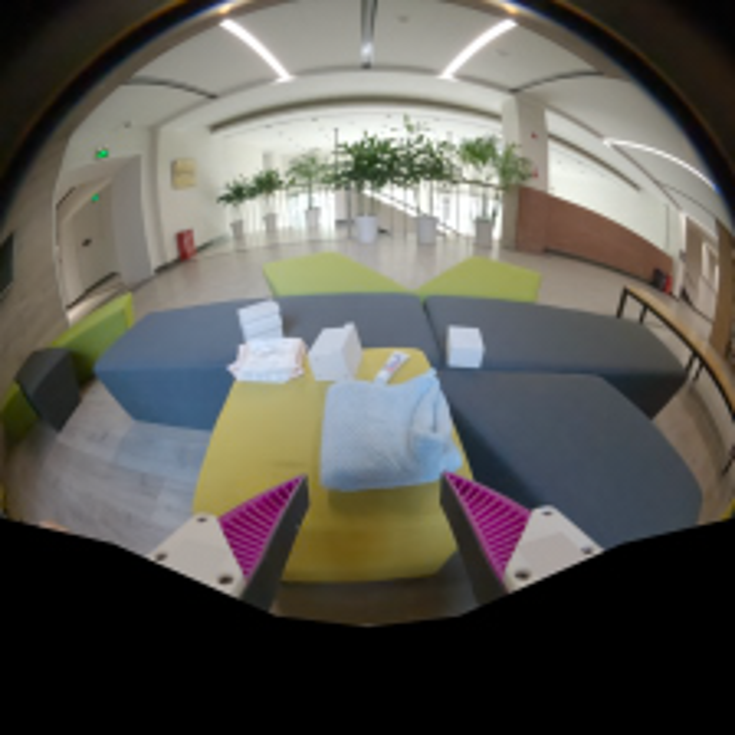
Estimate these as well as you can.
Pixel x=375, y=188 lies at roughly 354 cm from the camera.
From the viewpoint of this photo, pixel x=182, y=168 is 357 cm away.
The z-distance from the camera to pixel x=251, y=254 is 395 cm.
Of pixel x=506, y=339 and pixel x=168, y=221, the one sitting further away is pixel x=168, y=221.
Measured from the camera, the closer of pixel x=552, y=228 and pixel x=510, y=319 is pixel x=510, y=319.
